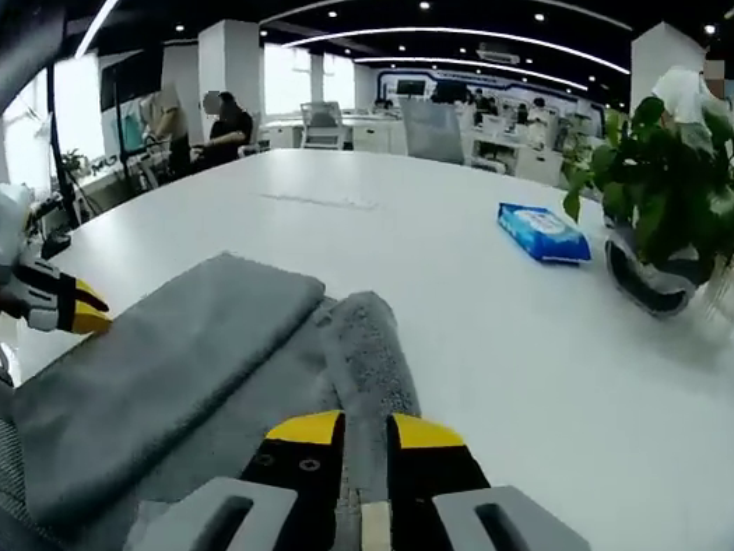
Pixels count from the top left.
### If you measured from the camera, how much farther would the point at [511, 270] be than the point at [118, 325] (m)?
0.119m.

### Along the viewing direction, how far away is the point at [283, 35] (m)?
3.521m.

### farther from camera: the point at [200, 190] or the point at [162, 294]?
The point at [200, 190].

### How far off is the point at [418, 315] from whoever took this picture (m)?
0.273m.

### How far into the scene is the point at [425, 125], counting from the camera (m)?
1.451m.

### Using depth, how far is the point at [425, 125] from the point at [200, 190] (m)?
1.253m.

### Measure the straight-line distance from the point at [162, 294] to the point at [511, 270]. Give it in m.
0.425m.

